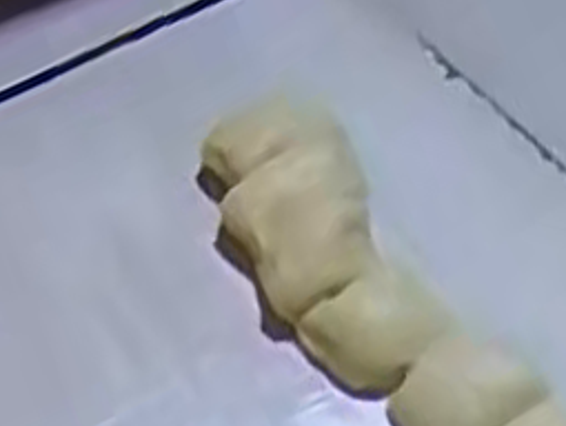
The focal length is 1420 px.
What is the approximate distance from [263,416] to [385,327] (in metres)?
0.050

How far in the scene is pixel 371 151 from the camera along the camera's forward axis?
552 millimetres

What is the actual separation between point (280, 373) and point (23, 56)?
17.5 centimetres

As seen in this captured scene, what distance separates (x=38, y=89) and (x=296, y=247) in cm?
13.5

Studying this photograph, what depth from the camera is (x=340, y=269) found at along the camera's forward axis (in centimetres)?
48.2

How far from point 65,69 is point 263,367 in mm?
160

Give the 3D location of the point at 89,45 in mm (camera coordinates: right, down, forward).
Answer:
(-77, -67, 571)

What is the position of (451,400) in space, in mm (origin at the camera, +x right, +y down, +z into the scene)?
(54, 60, 460)

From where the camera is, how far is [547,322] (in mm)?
548

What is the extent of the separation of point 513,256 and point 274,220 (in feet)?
0.333

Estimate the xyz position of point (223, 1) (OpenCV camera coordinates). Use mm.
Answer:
(-25, -87, 592)

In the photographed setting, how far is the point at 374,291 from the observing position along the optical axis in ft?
1.565

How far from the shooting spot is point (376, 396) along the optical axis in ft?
1.537

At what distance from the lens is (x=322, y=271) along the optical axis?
1.584 feet

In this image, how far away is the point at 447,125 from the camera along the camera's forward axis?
0.556 m

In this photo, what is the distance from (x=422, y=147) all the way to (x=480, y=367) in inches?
4.65

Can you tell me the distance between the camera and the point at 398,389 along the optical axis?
46.7 centimetres

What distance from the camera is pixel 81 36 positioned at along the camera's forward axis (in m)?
0.569
